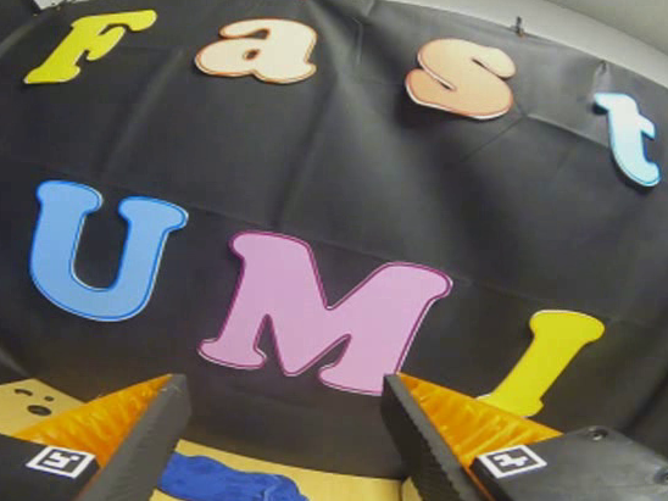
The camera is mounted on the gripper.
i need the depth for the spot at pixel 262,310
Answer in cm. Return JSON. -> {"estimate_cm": 59.9}
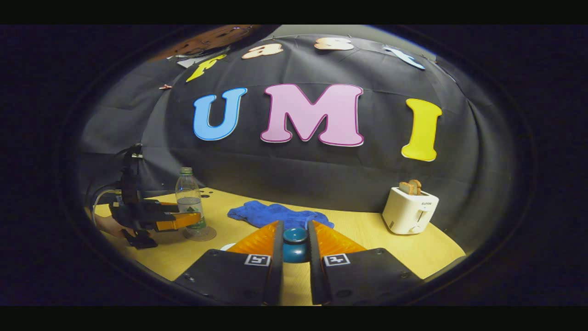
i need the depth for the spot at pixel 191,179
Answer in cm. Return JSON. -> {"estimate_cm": 24.7}
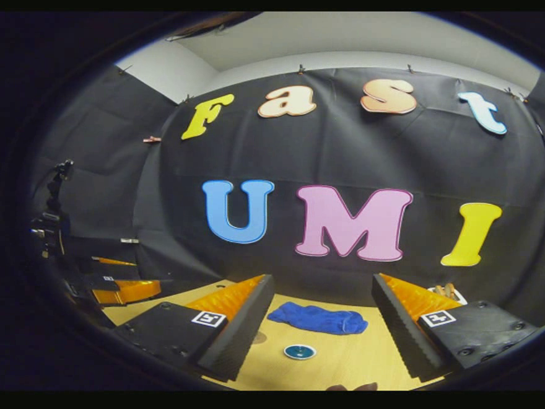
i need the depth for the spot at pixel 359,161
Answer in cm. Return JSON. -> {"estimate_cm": 53.5}
